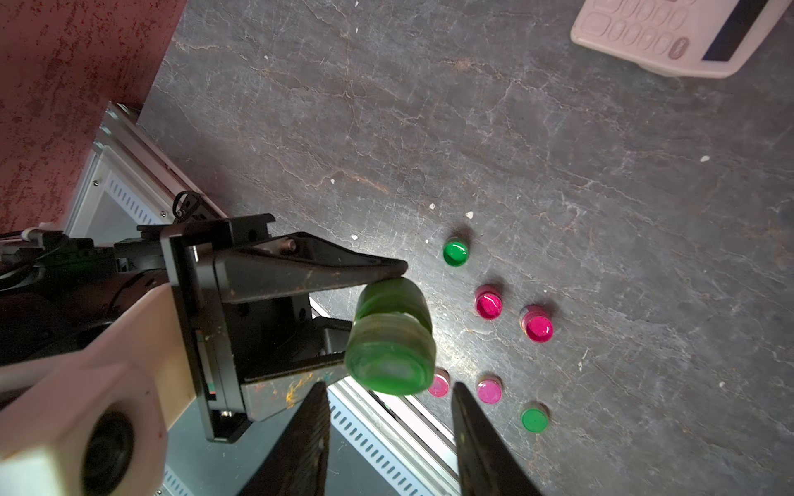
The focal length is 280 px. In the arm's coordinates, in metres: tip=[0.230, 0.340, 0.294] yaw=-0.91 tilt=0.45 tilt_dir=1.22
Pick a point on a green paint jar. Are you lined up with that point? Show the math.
Green paint jar: at (390, 355)
Spot straight below the gripper: (398, 390)
Offset right in the image ≈ -0.002 m
Offset up in the image ≈ 0.013 m
Image right, in the arm's axes = (cos(yaw), sin(yaw)) = (cos(-0.91), sin(-0.91)) = (0.614, -0.790)
Image up, in the arm's axes = (-sin(yaw), cos(yaw)) = (0.790, 0.614)
Move = offset right × image right + offset up × image up = -0.002 × (0.614, -0.790) + 0.013 × (0.790, 0.614) = (0.009, 0.010) m
New position = tip + move = (0.230, 0.340) + (0.009, 0.010) = (0.239, 0.350) m
Distance to move = √(0.009² + 0.010²) = 0.013 m
Lined up (within 0.02 m)? 0.013 < 0.02, so yes
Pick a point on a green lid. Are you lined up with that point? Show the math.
Green lid: at (456, 250)
Spot straight below the gripper: (398, 390)
Offset right in the image ≈ 0.013 m
Offset up in the image ≈ 0.022 m
Image right, in the arm's axes = (cos(yaw), sin(yaw)) = (cos(-0.91), sin(-0.91)) = (0.614, -0.790)
Image up, in the arm's axes = (-sin(yaw), cos(yaw)) = (0.790, 0.614)
Move = offset right × image right + offset up × image up = 0.013 × (0.614, -0.790) + 0.022 × (0.790, 0.614) = (0.025, 0.003) m
New position = tip + move = (0.230, 0.340) + (0.025, 0.003) = (0.255, 0.343) m
Distance to move = √(0.025² + 0.003²) = 0.025 m
Lined up (within 0.02 m)? 0.025 ≥ 0.02, so no
